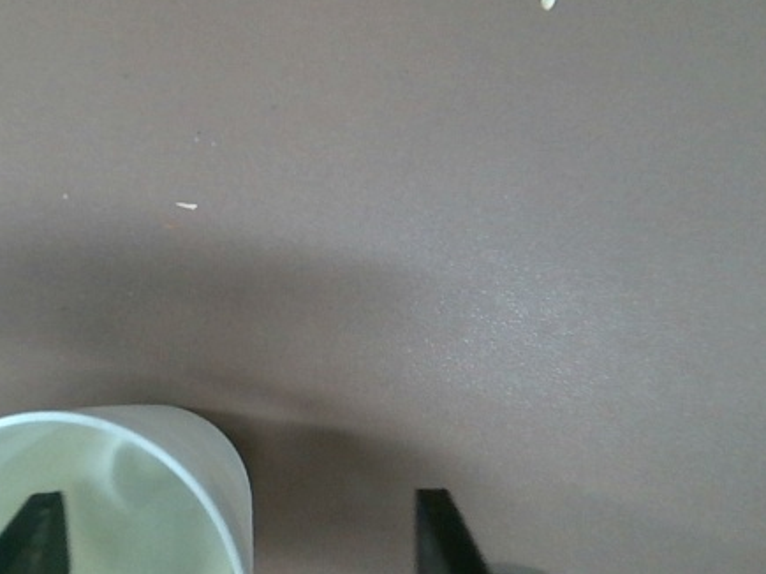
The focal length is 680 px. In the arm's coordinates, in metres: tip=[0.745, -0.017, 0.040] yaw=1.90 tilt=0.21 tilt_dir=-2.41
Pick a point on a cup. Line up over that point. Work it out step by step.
Cup: pixel (154, 486)
Going straight down, the gripper lands at: (241, 507)
Offset right in the picture ≈ -0.033 m
Offset up in the picture ≈ -0.006 m, after correcting for the viewing angle (in raw pixels, the point is above the landing spot)
Picture right, in the arm's axes = (cos(yaw), sin(yaw)) = (cos(1.90), sin(1.90)) = (-0.323, 0.946)
Picture up, in the arm's axes = (-sin(yaw), cos(yaw)) = (-0.946, -0.323)
Move = offset right × picture right + offset up × picture up = -0.033 × (-0.323, 0.946) + (-0.006) × (-0.946, -0.323) = (0.016, -0.029) m
Target = tip + move = (0.745, -0.017) + (0.016, -0.029) = (0.761, -0.046) m
Distance to move = √(0.016² + (-0.029)²) = 0.033 m
Already lined up (within 0.02 m)? 0.033 ≥ 0.02, so no
